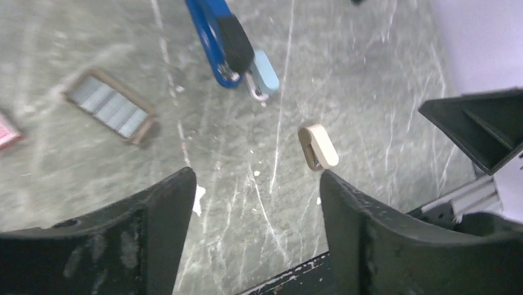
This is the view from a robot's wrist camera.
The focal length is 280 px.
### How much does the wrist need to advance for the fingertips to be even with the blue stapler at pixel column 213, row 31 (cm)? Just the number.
23

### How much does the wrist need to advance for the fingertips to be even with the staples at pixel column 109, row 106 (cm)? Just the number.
13

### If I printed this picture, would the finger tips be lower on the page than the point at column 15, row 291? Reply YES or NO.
NO.

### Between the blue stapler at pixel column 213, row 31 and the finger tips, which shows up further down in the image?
The finger tips.

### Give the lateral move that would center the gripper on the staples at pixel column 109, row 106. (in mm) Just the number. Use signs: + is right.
-163

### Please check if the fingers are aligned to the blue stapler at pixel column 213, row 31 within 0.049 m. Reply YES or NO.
NO.

